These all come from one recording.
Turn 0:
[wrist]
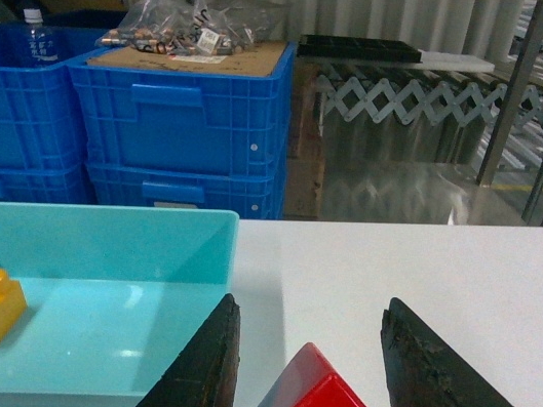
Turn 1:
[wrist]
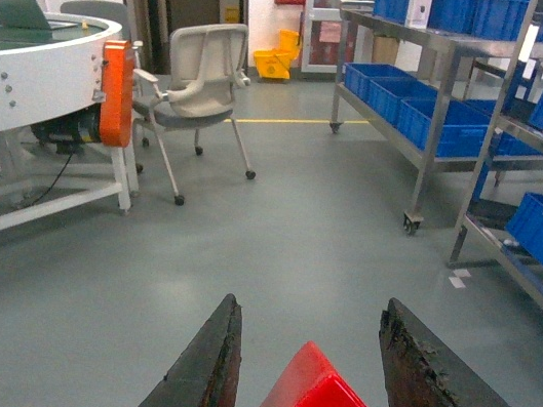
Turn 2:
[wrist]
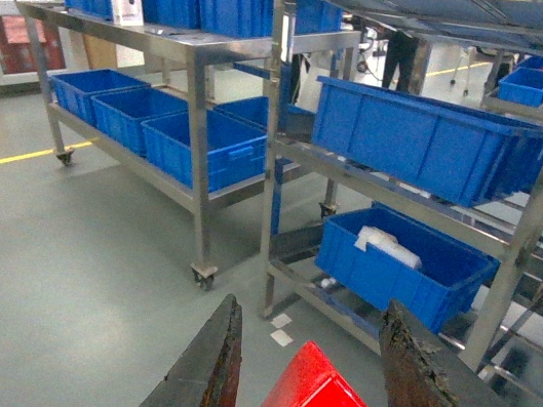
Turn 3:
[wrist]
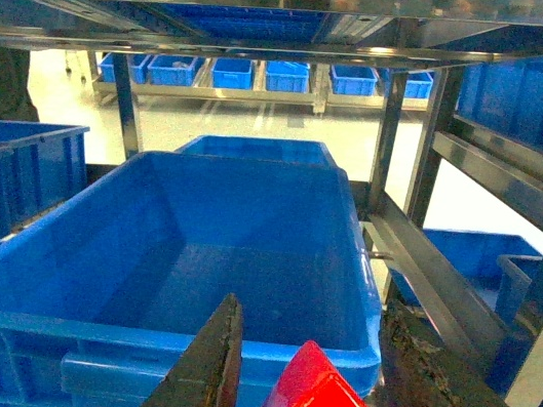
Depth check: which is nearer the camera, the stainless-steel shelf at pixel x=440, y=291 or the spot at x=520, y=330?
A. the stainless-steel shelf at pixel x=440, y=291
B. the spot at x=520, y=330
B
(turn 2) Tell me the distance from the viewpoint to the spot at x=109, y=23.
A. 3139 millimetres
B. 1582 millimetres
B
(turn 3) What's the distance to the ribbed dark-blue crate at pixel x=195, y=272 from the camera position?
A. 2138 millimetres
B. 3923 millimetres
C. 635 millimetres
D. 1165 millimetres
C
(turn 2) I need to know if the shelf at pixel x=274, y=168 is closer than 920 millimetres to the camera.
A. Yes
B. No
B
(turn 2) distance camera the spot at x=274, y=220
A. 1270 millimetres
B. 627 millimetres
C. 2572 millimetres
A
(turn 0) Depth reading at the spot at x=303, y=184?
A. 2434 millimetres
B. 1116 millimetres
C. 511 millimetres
B
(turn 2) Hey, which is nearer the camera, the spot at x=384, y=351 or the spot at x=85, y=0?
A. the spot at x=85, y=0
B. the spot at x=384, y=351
B
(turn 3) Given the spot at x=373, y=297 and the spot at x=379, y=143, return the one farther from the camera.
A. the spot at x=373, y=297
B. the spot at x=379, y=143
B
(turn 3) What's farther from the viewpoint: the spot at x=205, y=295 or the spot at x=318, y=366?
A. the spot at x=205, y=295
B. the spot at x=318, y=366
A
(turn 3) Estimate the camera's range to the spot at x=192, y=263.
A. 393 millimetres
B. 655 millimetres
B
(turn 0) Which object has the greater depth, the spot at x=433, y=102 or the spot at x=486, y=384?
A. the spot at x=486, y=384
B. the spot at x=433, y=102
B
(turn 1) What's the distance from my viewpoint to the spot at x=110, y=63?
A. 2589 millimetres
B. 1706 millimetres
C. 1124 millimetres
B
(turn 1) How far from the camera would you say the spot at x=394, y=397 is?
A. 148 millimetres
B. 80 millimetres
B
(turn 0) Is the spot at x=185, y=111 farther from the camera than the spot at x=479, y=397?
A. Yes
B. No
A
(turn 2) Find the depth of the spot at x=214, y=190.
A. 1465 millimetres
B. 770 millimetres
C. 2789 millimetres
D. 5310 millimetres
A
